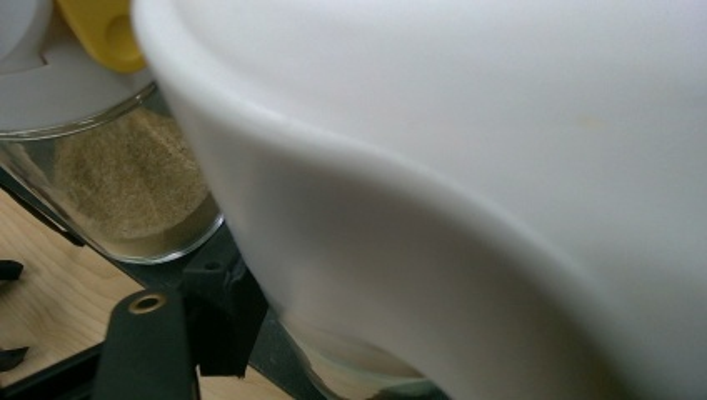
- Along the viewing direction, how far away is the surface at x=127, y=337?
- 6.1 cm.
- Ranking the surface at x=115, y=199 and the surface at x=172, y=220 by distance from the camera, which comes out farther?
- The surface at x=172, y=220.
- Can you tell how far the surface at x=145, y=312 is from the camera?
- 6.6 cm.
- From the camera, how far is the surface at x=125, y=209?
- 10.9 cm.
- How do the surface at x=150, y=275 and the surface at x=232, y=307 compare, which is closer to the camera?
- The surface at x=232, y=307.
